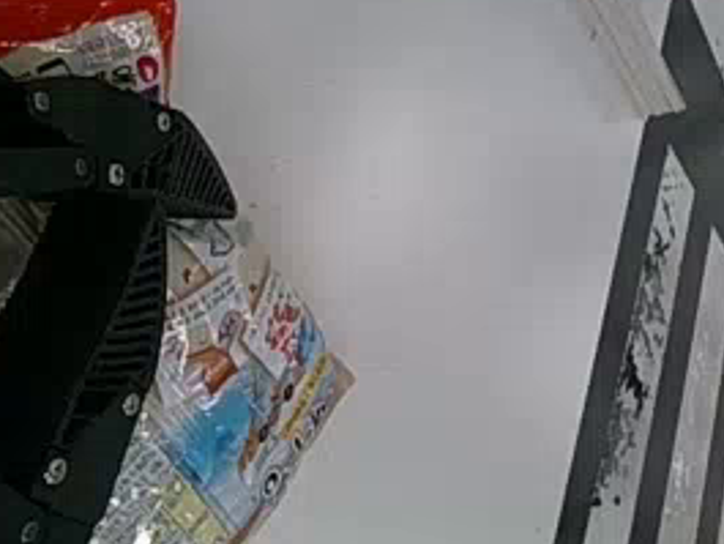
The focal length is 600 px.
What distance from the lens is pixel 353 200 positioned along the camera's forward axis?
0.350 meters

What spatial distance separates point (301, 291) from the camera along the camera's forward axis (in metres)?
0.326

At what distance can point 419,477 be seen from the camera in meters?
0.390

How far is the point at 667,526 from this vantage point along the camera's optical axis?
103.97 inches

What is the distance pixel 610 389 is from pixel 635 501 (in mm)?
564

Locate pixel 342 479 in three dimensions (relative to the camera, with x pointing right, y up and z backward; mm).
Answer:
(-10, -120, -347)

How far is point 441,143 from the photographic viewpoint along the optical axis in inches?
15.84

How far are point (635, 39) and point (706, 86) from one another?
9.711 ft

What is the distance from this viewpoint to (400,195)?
37.6 centimetres

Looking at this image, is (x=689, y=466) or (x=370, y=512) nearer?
(x=370, y=512)

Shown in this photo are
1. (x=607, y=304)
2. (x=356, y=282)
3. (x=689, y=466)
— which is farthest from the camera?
(x=689, y=466)

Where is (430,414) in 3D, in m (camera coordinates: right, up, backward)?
(0.046, -0.095, -0.397)

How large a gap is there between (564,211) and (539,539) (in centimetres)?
28.4

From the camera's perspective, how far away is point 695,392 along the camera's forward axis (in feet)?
9.440

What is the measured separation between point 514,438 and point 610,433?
2009 mm

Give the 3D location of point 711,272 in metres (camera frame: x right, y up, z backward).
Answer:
(1.882, -0.001, -3.016)

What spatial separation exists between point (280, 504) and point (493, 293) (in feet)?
0.711

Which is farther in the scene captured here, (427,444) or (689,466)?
(689,466)

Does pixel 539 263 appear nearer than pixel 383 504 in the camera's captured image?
No

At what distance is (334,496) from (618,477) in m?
2.299

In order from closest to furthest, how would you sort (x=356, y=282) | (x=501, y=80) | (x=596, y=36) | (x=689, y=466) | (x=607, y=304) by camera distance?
(x=356, y=282) → (x=501, y=80) → (x=596, y=36) → (x=607, y=304) → (x=689, y=466)

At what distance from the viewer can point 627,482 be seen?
7.642 feet

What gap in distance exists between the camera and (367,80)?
356 millimetres
